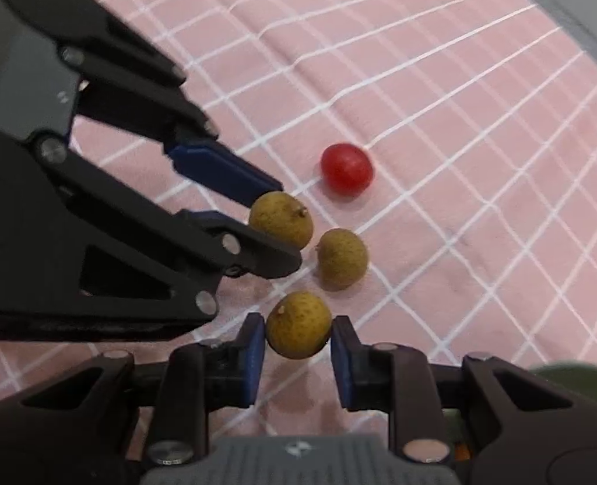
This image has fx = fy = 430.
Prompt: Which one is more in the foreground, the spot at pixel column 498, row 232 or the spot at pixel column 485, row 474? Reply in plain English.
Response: Between the spot at pixel column 498, row 232 and the spot at pixel column 485, row 474, the one that comes first in depth is the spot at pixel column 485, row 474.

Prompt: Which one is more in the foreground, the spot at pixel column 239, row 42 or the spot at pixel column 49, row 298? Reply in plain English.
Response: Between the spot at pixel column 239, row 42 and the spot at pixel column 49, row 298, the one that comes first in depth is the spot at pixel column 49, row 298.

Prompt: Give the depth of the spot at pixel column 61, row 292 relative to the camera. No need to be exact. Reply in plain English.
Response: The camera sees the spot at pixel column 61, row 292 at a depth of 8 cm.

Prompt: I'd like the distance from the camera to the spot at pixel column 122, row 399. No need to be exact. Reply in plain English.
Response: The camera sees the spot at pixel column 122, row 399 at a depth of 8 cm.

